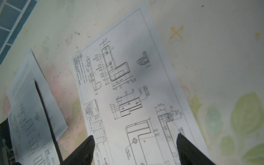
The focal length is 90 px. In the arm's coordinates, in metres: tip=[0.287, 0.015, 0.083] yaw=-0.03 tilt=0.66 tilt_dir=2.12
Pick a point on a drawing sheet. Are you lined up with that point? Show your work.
Drawing sheet: at (128, 92)
Spot straight below the gripper: (148, 120)
Gap right in the image ≈ -0.037 m
Gap up in the image ≈ 0.044 m
Image right, in the arm's axes = (cos(yaw), sin(yaw)) = (cos(-0.03), sin(-0.03)) = (1.000, -0.030)
Image up, in the arm's axes = (-sin(yaw), cos(yaw)) = (0.030, 1.000)
Move = gap right × image right + gap up × image up = -0.037 × (1.000, -0.030) + 0.044 × (0.030, 1.000) = (-0.036, 0.045) m
New position = tip + move = (0.287, 0.015) + (-0.036, 0.045) = (0.251, 0.060) m
Length of the move = √((-0.036)² + 0.045²) = 0.058 m
Lined up (within 0.02 m)? 0.058 ≥ 0.02, so no
